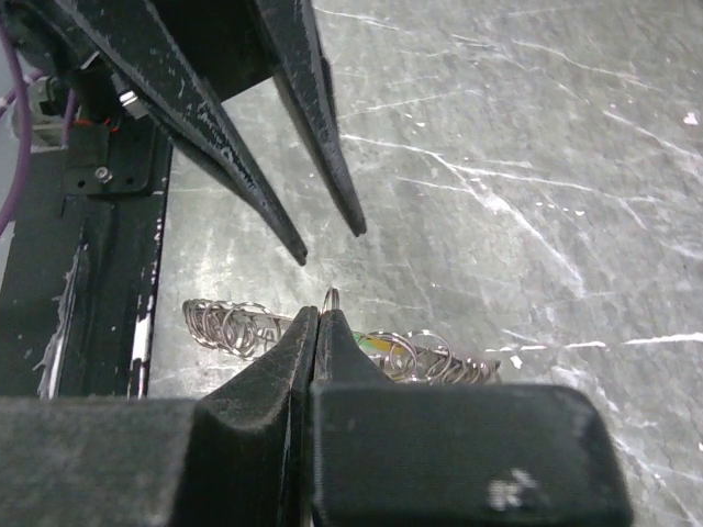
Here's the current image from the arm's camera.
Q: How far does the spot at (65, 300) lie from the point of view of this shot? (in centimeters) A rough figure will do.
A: 35
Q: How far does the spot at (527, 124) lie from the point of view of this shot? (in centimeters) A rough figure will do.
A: 40
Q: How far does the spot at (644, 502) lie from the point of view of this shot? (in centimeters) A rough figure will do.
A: 29
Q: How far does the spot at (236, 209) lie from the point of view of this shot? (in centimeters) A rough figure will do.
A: 38
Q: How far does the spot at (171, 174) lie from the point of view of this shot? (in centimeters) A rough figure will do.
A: 39
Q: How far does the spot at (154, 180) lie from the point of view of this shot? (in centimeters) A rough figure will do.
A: 39
